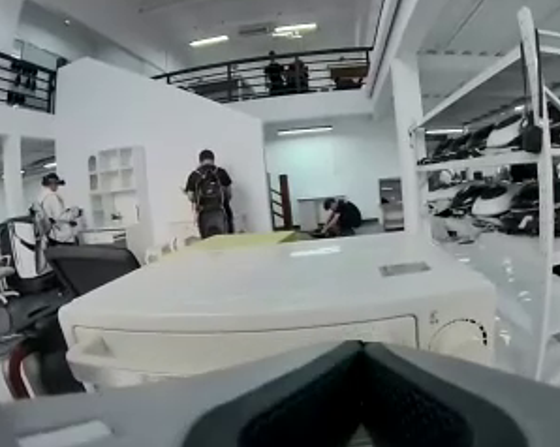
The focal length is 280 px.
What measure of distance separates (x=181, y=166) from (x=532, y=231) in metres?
4.050

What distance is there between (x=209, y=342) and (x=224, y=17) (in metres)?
8.306

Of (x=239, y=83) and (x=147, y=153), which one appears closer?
(x=147, y=153)

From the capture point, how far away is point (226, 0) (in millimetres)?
5816

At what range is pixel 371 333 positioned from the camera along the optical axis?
208mm

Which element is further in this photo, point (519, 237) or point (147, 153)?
point (147, 153)

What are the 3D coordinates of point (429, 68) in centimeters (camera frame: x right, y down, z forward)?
(172.8, -191.6, 283.0)

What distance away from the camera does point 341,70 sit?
5026 mm

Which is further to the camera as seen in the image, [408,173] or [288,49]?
[288,49]

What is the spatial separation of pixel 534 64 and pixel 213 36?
27.684ft

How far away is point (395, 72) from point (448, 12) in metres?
0.802

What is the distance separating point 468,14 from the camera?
5.884ft

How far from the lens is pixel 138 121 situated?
4.045 m

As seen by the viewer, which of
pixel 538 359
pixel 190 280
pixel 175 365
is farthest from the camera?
pixel 538 359

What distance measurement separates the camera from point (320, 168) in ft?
19.443

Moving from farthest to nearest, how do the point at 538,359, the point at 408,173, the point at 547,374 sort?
1. the point at 408,173
2. the point at 547,374
3. the point at 538,359

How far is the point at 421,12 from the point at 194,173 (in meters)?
3.183

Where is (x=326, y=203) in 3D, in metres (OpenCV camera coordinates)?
(0.869, -0.378, 5.437)

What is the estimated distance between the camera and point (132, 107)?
402.2 centimetres

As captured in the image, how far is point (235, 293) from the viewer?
0.877 feet

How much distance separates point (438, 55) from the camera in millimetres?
2697

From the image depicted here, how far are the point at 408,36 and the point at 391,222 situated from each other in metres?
4.327

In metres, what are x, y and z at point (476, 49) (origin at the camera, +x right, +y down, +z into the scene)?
(2.190, -2.080, 2.439)
